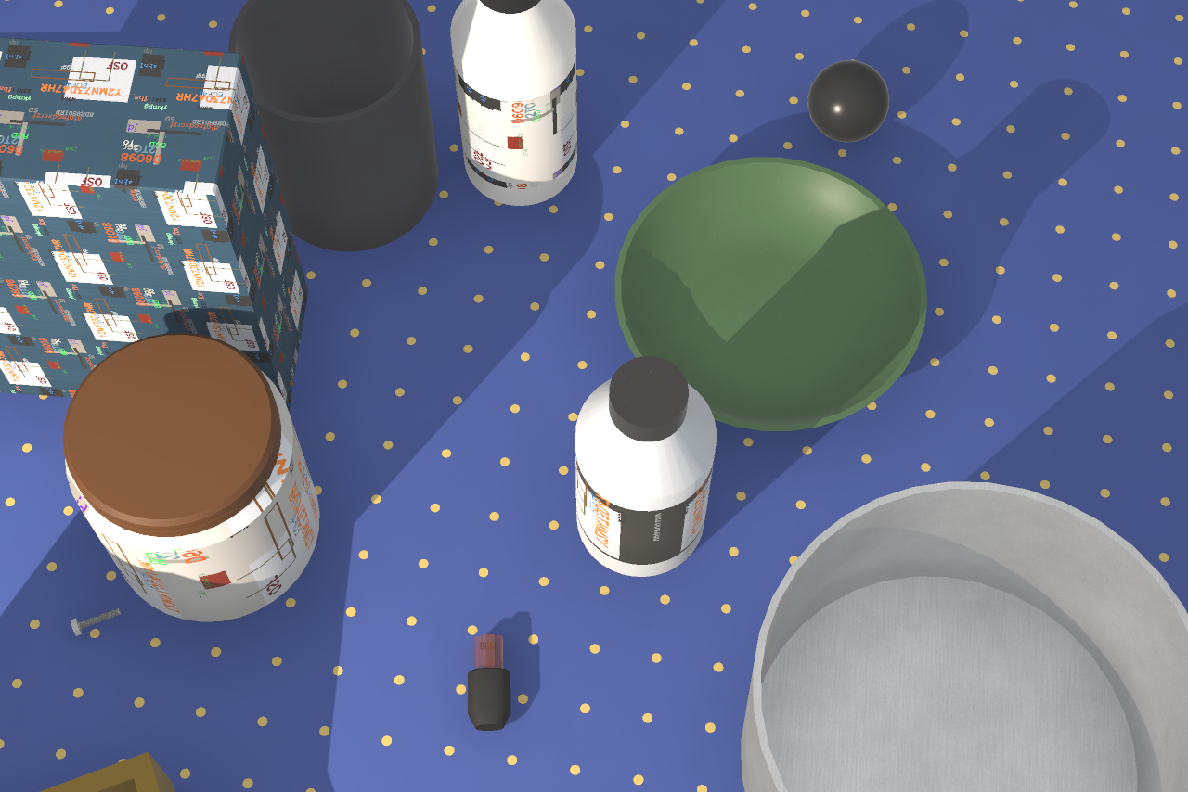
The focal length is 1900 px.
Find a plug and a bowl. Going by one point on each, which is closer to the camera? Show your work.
Plug: at (488, 685), depth ≈ 78.1 cm
Bowl: at (773, 291), depth ≈ 87.2 cm
Compare the depths: 78.1 < 87.2
Closer to the camera: plug
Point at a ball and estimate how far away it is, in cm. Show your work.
Pixel: (848, 101)
Edge pixels: (807, 101), (888, 101)
Span in pixels = 888 − 807 = 81 px
Actual span ≈ 3.7 cm
Depth = focal length × actual span ÷ span in pixels = 1900 × 3.7 ÷ 81 = 86.8 cm
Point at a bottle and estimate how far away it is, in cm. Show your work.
Pixel: (643, 468)
Edge pixels: (575, 466), (712, 466)
Span in pixels = 712 − 575 = 137 px
Actual span ≈ 5.4 cm
Depth = focal length × actual span ÷ span in pixels = 1900 × 5.4 ÷ 137 = 74.9 cm
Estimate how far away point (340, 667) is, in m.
0.799
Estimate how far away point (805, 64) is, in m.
0.932
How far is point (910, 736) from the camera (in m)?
0.783
